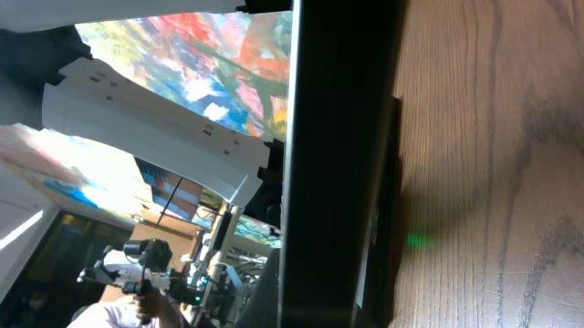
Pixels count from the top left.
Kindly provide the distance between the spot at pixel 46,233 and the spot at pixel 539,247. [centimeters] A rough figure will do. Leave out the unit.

495

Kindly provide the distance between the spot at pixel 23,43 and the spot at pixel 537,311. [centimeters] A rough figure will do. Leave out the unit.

41

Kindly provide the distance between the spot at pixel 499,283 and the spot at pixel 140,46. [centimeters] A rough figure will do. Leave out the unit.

120

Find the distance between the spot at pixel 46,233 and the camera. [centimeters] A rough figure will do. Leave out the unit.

379

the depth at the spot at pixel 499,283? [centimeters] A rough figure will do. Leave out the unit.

21

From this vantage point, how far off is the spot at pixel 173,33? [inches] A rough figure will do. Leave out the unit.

38

